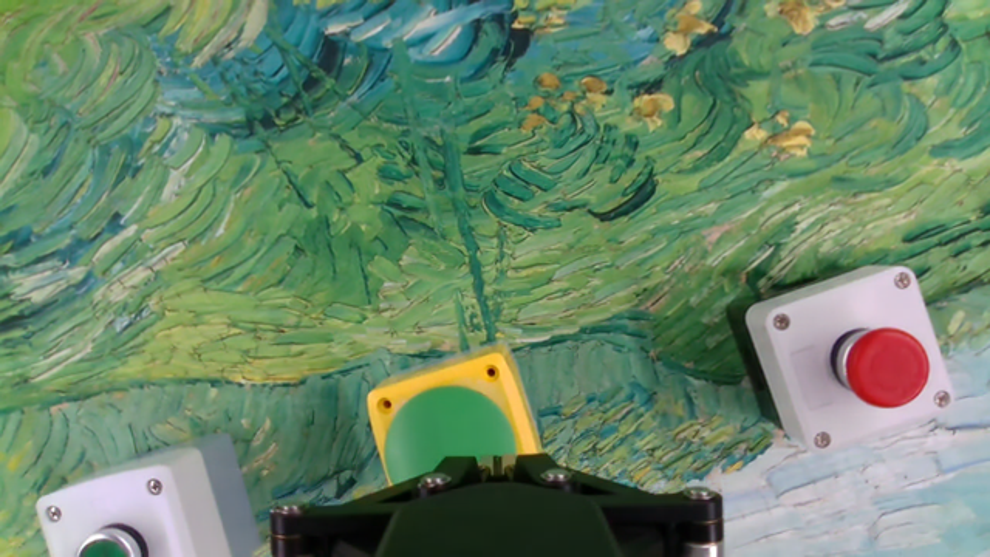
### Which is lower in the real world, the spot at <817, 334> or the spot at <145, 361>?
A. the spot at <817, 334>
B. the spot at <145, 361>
B

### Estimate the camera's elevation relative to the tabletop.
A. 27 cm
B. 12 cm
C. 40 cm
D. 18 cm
C

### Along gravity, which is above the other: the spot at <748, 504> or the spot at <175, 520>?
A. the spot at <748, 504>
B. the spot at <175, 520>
B

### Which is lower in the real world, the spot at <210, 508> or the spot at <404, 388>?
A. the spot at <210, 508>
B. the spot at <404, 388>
A

